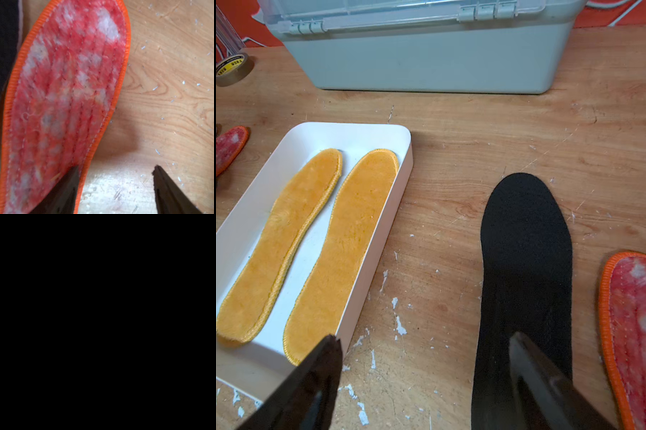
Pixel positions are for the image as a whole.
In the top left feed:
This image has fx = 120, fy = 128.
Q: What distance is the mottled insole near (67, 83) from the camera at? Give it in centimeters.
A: Around 9.4 centimeters.
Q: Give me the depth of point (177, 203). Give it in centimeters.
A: Around 6.0 centimeters.
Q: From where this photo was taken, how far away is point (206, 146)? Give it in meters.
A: Around 0.126 meters.
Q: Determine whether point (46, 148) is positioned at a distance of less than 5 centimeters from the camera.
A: No.
